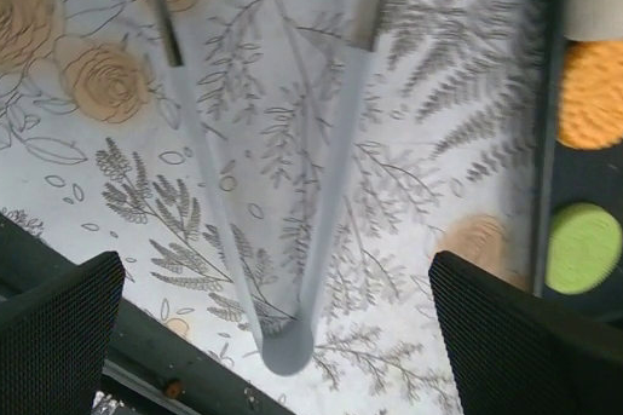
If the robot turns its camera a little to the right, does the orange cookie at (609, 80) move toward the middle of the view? yes
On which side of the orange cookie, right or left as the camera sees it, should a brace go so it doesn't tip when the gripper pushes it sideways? right
